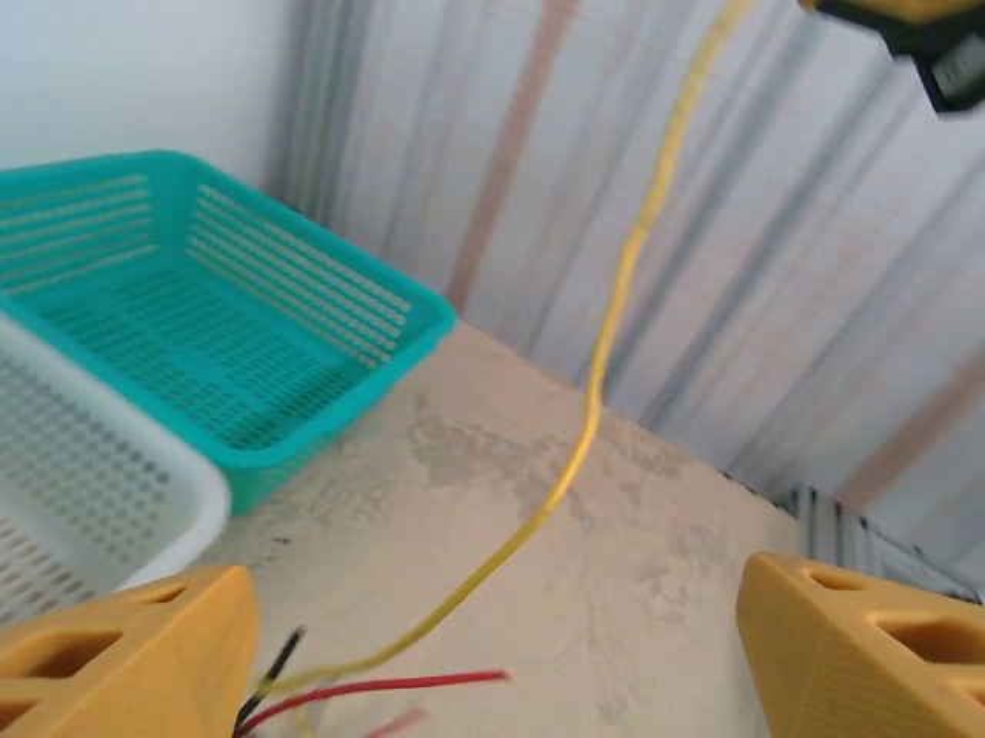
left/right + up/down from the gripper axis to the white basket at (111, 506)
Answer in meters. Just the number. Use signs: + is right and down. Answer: -0.220, 0.154
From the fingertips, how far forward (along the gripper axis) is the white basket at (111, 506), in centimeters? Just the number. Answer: 20.4
